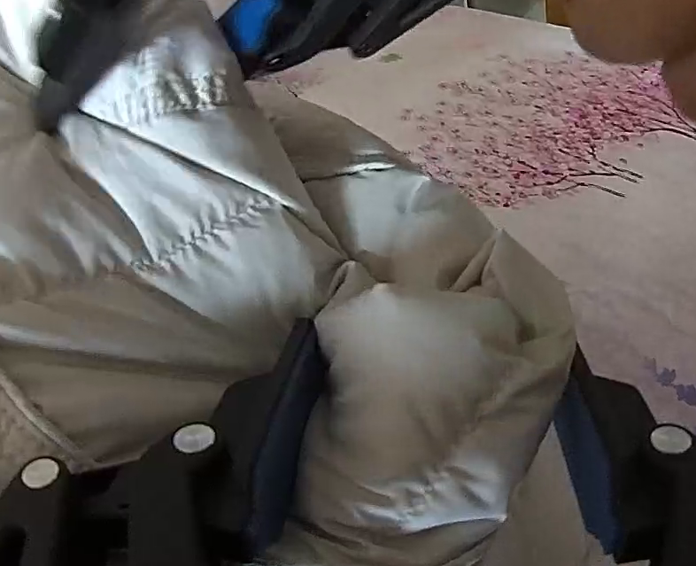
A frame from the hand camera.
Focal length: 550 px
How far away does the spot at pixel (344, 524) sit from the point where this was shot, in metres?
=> roughly 0.09 metres
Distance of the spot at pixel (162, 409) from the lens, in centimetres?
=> roughly 11 centimetres
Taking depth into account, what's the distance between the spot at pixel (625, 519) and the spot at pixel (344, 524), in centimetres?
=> roughly 5 centimetres
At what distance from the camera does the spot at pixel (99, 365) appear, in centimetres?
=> roughly 11 centimetres
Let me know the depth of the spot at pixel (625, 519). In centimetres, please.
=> roughly 6 centimetres
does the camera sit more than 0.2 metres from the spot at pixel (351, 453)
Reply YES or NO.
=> NO
